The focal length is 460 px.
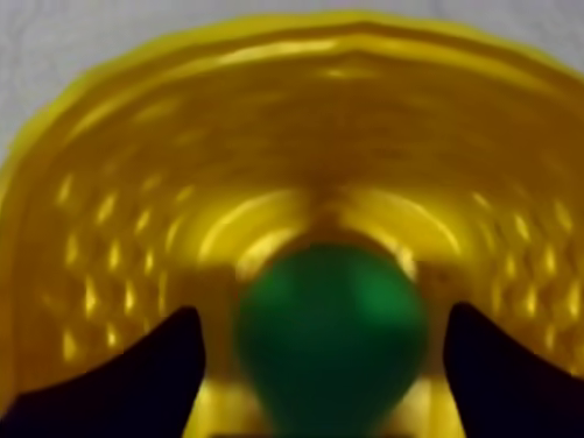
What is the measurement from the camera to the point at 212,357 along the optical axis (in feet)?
0.618

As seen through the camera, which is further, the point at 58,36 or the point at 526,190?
the point at 58,36

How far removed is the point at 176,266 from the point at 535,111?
5.73 inches

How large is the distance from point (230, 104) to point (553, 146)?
0.318 ft

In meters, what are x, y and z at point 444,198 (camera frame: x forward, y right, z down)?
(0.180, 0.063, -0.009)

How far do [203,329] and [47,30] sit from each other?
0.191 metres

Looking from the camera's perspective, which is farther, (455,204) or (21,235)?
(455,204)

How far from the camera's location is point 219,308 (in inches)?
7.50

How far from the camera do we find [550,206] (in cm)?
13.6

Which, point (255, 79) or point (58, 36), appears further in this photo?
point (58, 36)

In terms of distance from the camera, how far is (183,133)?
0.443 ft

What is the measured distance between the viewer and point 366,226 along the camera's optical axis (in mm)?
191

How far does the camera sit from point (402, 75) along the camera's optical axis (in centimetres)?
11.6

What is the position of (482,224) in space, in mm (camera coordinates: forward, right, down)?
(175, 78, 2)

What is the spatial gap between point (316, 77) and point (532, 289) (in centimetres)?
11.1

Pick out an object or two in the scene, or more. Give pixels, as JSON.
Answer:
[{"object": "pear", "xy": [331, 332]}]

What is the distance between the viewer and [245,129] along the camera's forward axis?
0.145 meters

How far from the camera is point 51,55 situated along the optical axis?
218mm
